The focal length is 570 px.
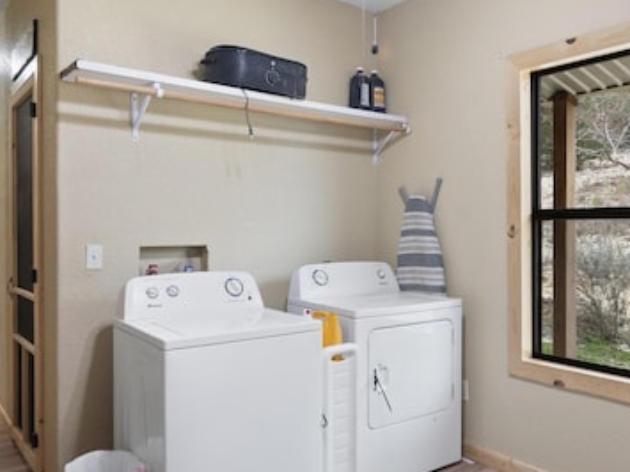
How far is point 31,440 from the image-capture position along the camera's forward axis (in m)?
3.28

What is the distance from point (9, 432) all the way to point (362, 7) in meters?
3.43

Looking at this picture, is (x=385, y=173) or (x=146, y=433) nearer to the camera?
(x=146, y=433)

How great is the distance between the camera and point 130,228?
110 inches

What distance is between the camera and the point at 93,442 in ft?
9.08

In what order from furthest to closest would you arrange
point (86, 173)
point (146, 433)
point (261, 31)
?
point (261, 31)
point (86, 173)
point (146, 433)

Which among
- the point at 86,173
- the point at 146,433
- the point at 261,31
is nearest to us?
the point at 146,433

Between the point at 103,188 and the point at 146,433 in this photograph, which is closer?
the point at 146,433

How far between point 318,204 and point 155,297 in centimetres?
115

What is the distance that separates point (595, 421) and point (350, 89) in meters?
2.24

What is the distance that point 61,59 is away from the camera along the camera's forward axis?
2627 millimetres

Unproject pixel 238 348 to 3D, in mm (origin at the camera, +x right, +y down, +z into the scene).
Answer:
(-279, 423, 2216)

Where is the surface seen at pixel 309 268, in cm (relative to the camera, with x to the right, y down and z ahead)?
(-2, 17, 312)

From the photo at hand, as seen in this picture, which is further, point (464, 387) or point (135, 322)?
point (464, 387)

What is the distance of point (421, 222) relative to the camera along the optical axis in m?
3.24

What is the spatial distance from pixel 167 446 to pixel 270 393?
16.2 inches

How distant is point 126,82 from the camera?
258 centimetres

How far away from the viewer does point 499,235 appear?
2890 millimetres

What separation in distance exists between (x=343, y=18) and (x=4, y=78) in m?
2.18

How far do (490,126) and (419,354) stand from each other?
1236 millimetres

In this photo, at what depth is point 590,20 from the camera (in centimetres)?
245

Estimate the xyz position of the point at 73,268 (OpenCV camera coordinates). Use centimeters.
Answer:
(-106, 14, 267)

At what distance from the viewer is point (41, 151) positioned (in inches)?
111
